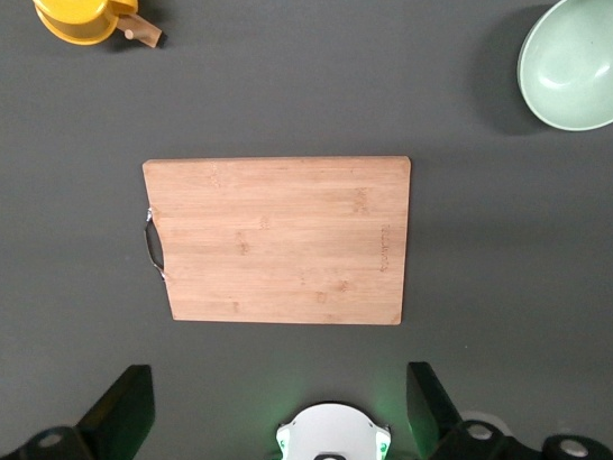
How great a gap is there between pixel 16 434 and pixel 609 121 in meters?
1.031

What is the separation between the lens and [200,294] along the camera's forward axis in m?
0.621

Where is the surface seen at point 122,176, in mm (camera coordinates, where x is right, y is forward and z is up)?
(-239, 566, 70)

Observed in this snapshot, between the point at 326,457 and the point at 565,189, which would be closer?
the point at 565,189

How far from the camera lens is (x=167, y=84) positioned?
1.683 feet

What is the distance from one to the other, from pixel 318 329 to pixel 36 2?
50.2 centimetres

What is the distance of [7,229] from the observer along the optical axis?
0.613 meters

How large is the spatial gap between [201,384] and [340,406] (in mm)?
227

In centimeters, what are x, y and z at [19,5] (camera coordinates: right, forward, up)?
(-32.6, 49.0, 25.6)

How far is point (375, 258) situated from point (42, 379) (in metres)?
0.598

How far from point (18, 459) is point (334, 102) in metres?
0.462

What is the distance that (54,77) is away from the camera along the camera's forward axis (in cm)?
52.0

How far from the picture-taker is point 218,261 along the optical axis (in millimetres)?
595

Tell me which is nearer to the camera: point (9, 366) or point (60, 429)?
point (60, 429)

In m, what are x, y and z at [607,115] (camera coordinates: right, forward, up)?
(0.312, 0.444, 0.119)

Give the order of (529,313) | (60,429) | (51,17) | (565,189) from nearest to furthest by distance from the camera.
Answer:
(60,429) < (51,17) < (565,189) < (529,313)

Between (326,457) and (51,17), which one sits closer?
(51,17)

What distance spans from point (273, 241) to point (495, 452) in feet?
1.590

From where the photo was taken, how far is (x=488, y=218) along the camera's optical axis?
54.8cm

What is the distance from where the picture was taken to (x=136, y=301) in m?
0.646

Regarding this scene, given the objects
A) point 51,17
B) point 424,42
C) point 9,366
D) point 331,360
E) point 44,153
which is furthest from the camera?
point 9,366

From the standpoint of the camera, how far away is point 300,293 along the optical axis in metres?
0.603

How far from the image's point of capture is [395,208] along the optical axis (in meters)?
0.539
